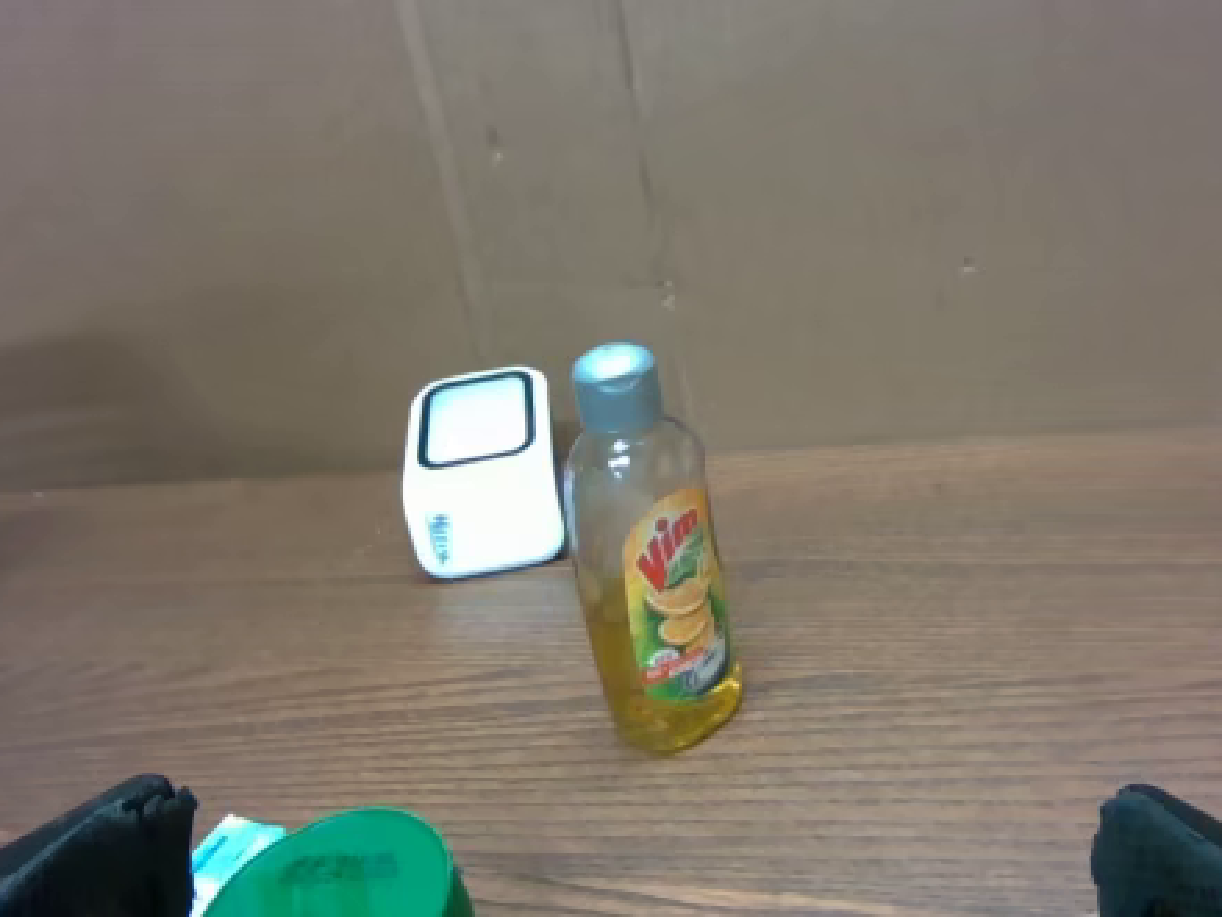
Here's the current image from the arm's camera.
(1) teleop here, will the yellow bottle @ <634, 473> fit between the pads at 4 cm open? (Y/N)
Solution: N
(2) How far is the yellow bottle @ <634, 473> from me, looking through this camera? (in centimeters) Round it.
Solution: 33 cm
